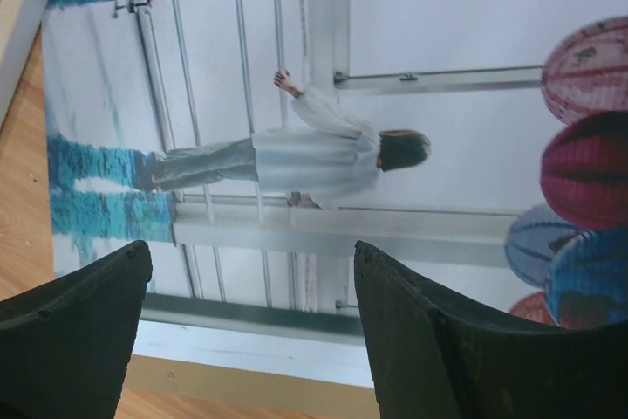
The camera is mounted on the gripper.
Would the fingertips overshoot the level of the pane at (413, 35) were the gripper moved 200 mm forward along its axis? yep
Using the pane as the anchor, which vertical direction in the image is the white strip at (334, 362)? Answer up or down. down
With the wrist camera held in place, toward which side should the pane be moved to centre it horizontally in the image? left
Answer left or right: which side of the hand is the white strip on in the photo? right
